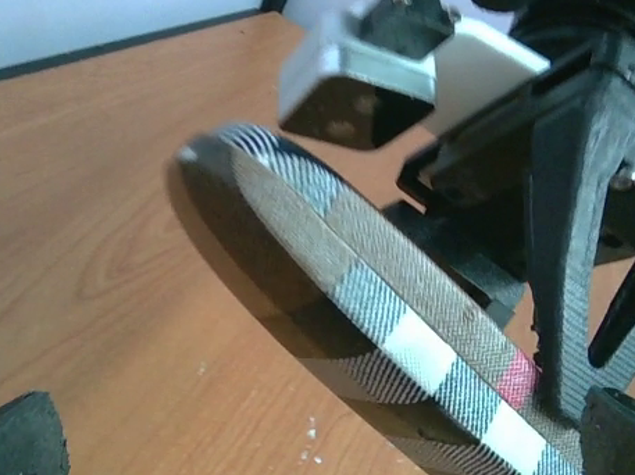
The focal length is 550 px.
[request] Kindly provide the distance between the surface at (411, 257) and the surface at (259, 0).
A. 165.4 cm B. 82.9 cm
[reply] B
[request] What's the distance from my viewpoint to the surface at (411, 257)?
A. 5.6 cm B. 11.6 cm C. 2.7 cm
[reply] B
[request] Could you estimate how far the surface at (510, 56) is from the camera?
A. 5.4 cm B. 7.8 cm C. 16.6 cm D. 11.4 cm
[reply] C
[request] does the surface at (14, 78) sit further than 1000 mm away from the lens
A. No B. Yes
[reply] A
